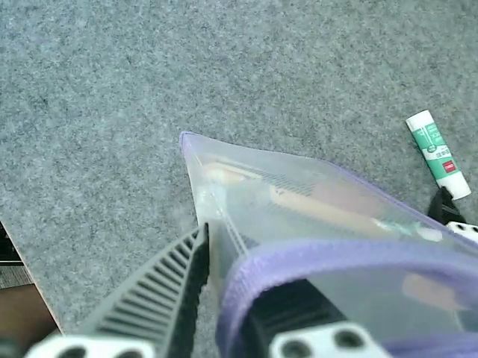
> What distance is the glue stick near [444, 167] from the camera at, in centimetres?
28.8
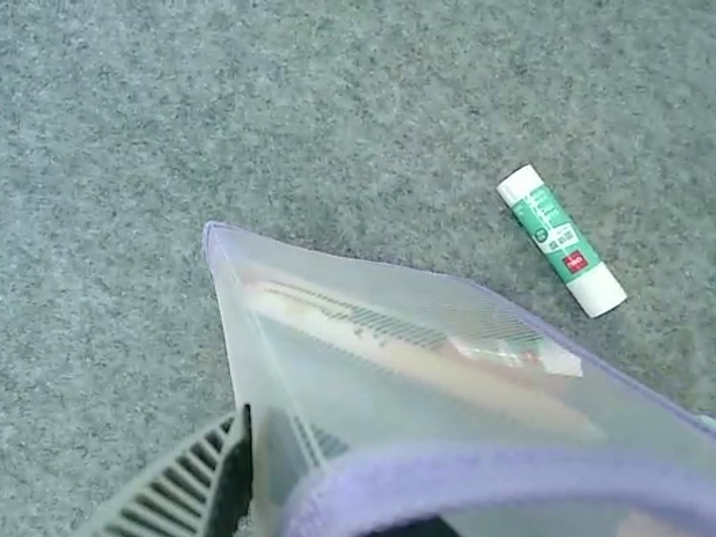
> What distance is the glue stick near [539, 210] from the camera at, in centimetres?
29.8
